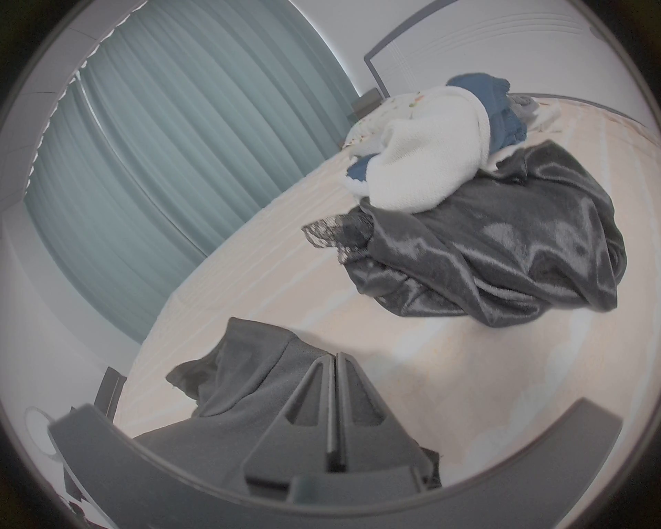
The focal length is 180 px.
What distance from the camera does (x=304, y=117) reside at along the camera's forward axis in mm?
1056

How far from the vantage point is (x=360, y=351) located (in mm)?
122

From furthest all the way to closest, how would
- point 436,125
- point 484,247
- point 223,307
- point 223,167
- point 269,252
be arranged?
point 223,167 → point 269,252 → point 223,307 → point 436,125 → point 484,247

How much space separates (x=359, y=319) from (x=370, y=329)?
14mm

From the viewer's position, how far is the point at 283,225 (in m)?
0.450

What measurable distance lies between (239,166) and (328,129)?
0.724 m

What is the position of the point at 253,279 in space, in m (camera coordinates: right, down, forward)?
(-0.142, 0.028, 0.315)

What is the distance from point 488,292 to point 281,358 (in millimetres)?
156

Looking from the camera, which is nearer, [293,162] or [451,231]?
[451,231]

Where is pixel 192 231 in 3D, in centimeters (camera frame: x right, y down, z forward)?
(-106.7, -25.4, 115.7)

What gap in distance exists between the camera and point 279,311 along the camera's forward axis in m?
0.207

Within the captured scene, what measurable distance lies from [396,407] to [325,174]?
70.4cm

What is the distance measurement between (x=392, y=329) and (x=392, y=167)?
0.129 meters

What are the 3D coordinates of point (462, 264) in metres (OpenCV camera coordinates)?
(0.075, 0.000, 0.087)

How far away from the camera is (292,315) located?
189 millimetres

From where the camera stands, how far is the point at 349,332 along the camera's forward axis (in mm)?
138

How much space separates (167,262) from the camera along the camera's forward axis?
1188 millimetres

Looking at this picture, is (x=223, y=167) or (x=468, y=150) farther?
(x=223, y=167)

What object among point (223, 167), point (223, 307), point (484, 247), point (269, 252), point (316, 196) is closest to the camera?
point (484, 247)

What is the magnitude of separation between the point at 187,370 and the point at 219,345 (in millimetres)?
56

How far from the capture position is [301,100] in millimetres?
983

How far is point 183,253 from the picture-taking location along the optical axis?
1204mm

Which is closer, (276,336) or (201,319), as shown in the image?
(276,336)
